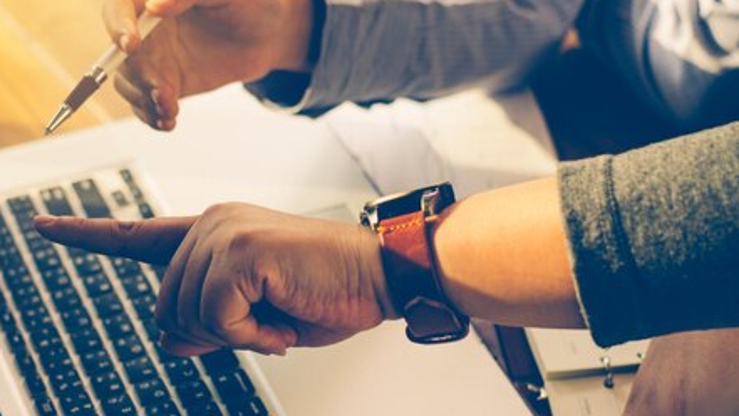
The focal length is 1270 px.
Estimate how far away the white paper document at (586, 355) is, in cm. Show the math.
Edges: (526, 338), (650, 342)
Actual size: about 8.5 cm
Size in the image = sqrt((650 - 526)^2 + (342 - 338)^2) = 124 px
Depth = focal length * actual size / size in the image = 1270 * 8.5 / 124 = 87.1 cm
